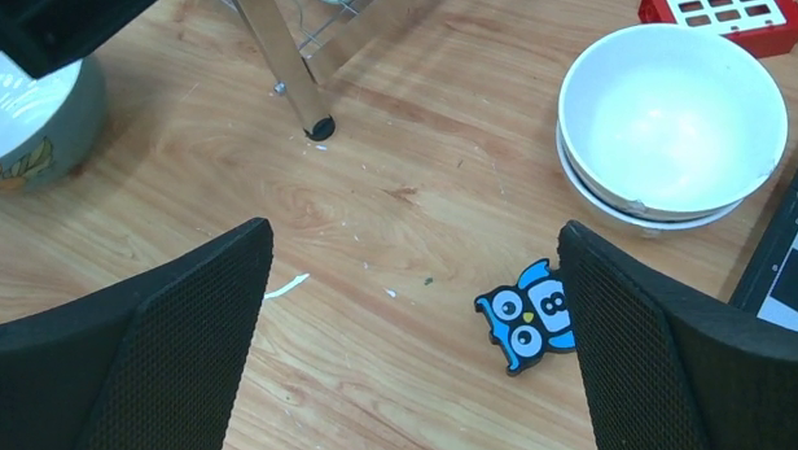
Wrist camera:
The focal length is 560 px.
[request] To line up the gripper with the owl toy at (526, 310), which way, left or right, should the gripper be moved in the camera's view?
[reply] Right
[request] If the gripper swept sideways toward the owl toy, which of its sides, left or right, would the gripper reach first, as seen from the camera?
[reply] Left
